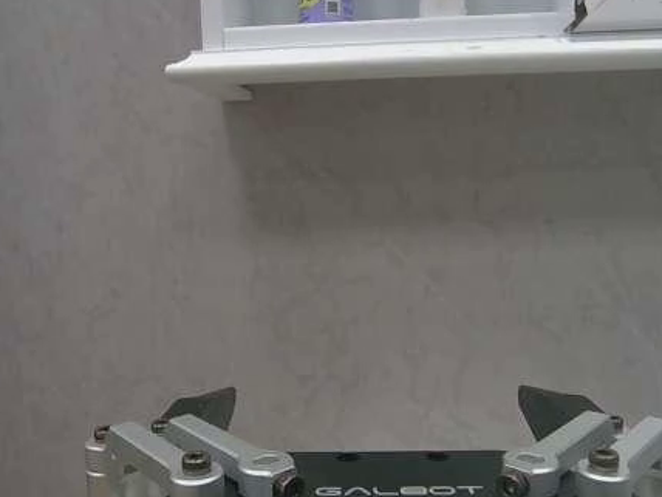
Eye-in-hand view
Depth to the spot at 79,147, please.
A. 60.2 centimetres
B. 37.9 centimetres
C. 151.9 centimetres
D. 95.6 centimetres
A
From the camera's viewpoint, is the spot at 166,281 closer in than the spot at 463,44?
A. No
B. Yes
A
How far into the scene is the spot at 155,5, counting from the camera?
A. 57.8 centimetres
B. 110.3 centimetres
A
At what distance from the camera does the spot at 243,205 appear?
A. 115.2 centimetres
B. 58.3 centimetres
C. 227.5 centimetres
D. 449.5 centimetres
B
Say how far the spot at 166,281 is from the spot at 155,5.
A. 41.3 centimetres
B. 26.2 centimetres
B
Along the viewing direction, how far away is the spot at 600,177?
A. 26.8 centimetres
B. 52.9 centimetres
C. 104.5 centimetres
B
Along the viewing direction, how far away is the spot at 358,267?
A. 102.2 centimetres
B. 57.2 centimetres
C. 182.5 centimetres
B
